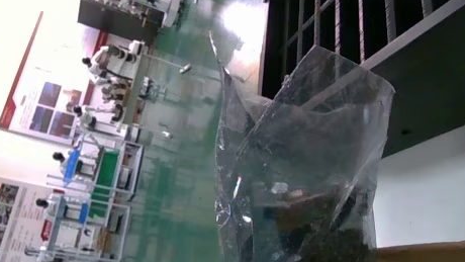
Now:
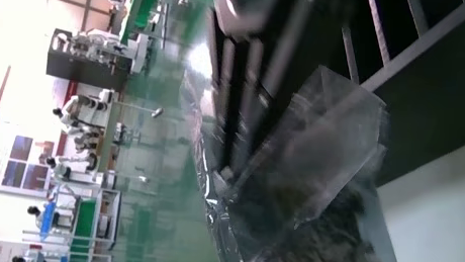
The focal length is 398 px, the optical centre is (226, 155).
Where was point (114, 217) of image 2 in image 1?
[135, 170]
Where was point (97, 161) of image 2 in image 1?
[123, 112]
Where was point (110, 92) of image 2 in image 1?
[140, 44]
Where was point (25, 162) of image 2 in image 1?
[53, 109]
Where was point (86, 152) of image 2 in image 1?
[112, 103]
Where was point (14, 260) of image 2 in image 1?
[38, 202]
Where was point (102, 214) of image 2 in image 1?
[124, 166]
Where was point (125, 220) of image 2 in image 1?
[146, 173]
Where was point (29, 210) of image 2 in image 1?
[54, 156]
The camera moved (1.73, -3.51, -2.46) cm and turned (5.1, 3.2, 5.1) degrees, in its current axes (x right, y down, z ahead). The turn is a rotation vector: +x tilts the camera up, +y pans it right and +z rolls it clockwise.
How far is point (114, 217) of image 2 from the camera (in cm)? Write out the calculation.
Same point in image 1: (135, 170)
Lens distortion: small
With the camera's turn undone = (135, 170) rotated by (-5.1, -3.2, -5.1) degrees = (114, 215)
Shift in y = 215 - 217 = -2 px, too small to triangulate
Depth ≈ 647.9 cm
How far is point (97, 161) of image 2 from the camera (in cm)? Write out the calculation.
Same point in image 1: (123, 112)
Lens distortion: small
With the camera's turn undone = (123, 112) rotated by (-5.1, -3.2, -5.1) degrees = (98, 158)
Shift in y = 158 - 161 = -3 px, too small to triangulate
Depth ≈ 510.3 cm
